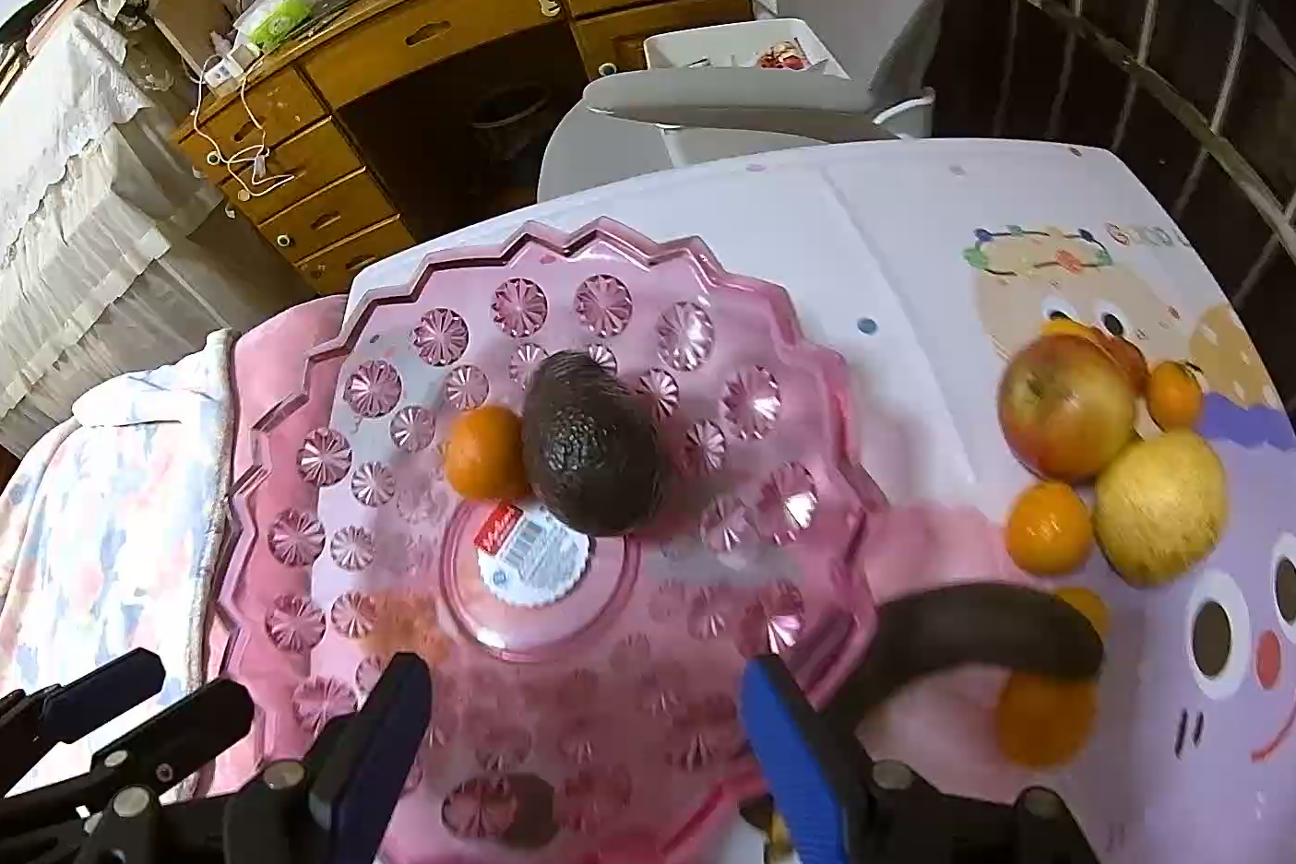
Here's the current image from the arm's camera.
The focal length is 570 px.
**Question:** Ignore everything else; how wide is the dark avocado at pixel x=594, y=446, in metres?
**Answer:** 0.054 metres

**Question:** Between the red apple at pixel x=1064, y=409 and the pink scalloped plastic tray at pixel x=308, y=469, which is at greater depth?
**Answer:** the pink scalloped plastic tray

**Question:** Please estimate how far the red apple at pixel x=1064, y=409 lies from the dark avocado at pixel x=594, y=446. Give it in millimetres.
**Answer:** 190 millimetres

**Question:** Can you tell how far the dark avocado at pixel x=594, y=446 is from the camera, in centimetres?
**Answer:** 20.7 centimetres

